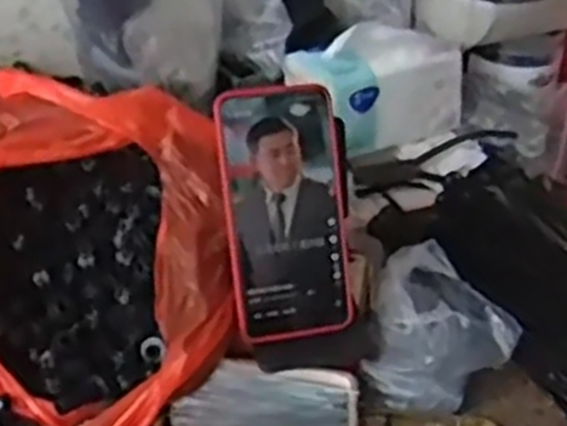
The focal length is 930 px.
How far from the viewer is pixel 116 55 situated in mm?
803

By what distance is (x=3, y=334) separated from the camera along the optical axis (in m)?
0.614

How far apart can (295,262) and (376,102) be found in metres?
0.267

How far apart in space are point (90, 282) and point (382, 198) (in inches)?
11.87

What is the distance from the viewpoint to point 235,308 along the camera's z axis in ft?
2.044

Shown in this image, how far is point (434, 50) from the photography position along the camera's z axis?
843 mm

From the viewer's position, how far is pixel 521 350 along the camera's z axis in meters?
0.678

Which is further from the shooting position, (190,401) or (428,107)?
(428,107)

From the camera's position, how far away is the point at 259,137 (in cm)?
60.8

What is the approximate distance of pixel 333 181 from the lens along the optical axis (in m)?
0.617

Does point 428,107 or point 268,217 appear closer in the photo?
point 268,217

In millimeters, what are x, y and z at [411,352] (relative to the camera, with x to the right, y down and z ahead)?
(89, 97, 637)

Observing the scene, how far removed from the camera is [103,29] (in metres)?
0.798

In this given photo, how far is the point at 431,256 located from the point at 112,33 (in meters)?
0.328

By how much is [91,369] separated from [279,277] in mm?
135

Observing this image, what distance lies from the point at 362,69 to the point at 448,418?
32.6 centimetres

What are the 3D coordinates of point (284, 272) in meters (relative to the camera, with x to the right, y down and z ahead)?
(0.001, 0.040, 0.616)

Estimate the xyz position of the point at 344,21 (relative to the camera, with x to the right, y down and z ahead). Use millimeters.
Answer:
(61, -187, 926)

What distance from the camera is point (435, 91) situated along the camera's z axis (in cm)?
85.3

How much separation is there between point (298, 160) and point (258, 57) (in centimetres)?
28.2
